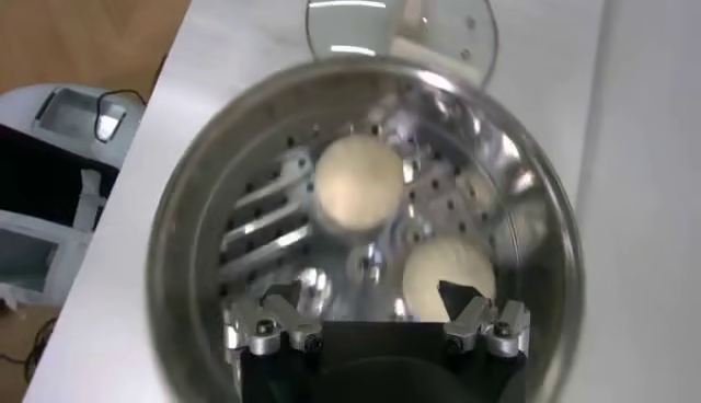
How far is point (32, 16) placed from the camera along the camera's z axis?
1176 mm

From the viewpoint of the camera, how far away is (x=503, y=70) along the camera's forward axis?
541 millimetres

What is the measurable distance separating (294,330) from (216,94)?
41.4cm

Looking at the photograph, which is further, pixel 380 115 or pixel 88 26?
pixel 88 26

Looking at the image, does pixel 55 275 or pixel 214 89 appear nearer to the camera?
pixel 214 89

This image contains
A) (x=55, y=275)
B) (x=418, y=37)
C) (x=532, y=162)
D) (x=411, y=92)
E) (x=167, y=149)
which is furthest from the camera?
(x=55, y=275)

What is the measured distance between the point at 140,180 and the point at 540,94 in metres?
0.569

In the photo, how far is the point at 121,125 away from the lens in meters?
1.018

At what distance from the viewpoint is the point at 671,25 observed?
1.925 ft

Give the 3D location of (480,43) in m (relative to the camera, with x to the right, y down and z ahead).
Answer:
(0.189, -0.244, 0.544)

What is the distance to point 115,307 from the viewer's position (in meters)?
0.413

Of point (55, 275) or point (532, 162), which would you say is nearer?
point (532, 162)

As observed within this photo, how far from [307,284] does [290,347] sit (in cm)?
15.6

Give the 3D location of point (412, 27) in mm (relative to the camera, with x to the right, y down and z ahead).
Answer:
(77, -236, 480)

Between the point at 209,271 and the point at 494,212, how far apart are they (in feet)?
0.815

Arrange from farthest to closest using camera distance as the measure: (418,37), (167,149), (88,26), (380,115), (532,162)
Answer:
1. (88,26)
2. (418,37)
3. (167,149)
4. (380,115)
5. (532,162)

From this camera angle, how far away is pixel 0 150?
77.8cm

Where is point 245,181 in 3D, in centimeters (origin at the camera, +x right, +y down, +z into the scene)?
(-9.4, -2.1, 31.2)

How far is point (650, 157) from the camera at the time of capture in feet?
1.759

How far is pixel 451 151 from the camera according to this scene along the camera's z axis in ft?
1.092

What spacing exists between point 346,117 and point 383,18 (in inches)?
11.11

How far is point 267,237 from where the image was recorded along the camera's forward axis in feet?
1.004

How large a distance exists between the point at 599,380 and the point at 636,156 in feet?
1.062
